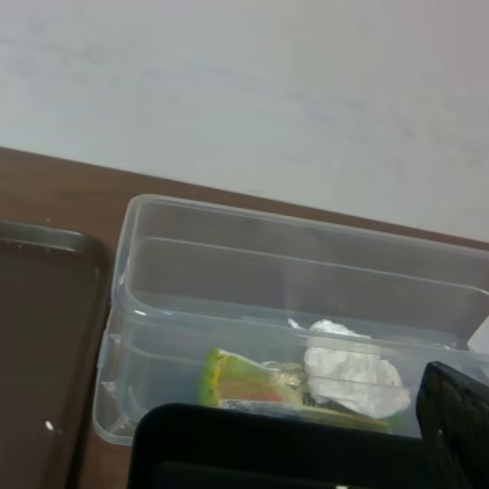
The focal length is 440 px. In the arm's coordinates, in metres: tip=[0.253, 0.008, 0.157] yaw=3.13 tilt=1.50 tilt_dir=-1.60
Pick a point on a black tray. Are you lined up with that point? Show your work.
Black tray: pixel (277, 442)
Going straight down, the gripper lands: below the picture
Error right in the picture ≈ 0.070 m
Error up in the picture ≈ 0.094 m
Picture right, in the arm's axes = (cos(yaw), sin(yaw)) = (cos(3.13), sin(3.13)) = (-1.000, 0.012)
Picture up, in the arm's axes = (-sin(yaw), cos(yaw)) = (-0.012, -1.000)
Move = error right × picture right + error up × picture up = 0.070 × (-1.000, 0.012) + 0.094 × (-0.012, -1.000) = (-0.071, -0.093) m
Target = tip + move = (0.253, 0.008) + (-0.071, -0.093) = (0.182, -0.085) m
Distance to move = √((-0.071)² + (-0.093)²) = 0.117 m
Lined up (within 0.02 m)? 0.117 ≥ 0.02, so no
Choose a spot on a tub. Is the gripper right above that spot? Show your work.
Tub: pixel (167, 272)
Going straight down, the gripper lands: below the picture
Error right in the picture ≈ -0.001 m
Error up in the picture ≈ 0.224 m
Picture right, in the arm's axes = (cos(yaw), sin(yaw)) = (cos(3.13), sin(3.13)) = (-1.000, 0.012)
Picture up, in the arm's axes = (-sin(yaw), cos(yaw)) = (-0.012, -1.000)
Move = error right × picture right + error up × picture up = -0.001 × (-1.000, 0.012) + 0.224 × (-0.012, -1.000) = (-0.002, -0.224) m
Target = tip + move = (0.253, 0.008) + (-0.002, -0.224) = (0.251, -0.216) m
Distance to move = √((-0.002)² + (-0.224)²) = 0.224 m
Lined up (within 0.02 m)? 0.224 ≥ 0.02, so no
